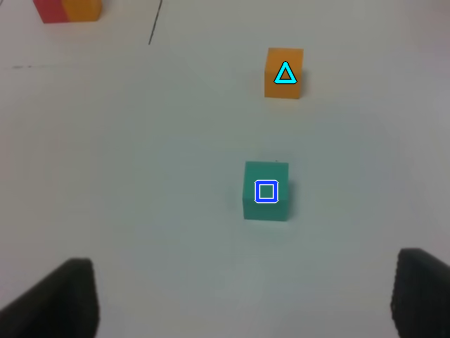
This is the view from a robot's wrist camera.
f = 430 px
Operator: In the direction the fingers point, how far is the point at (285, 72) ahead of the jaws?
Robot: 37.8 cm
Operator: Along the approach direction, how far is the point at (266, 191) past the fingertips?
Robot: 24.9 cm
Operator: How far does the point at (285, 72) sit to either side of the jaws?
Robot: 7.4 cm right
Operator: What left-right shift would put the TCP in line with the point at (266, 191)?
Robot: 4.2 cm right
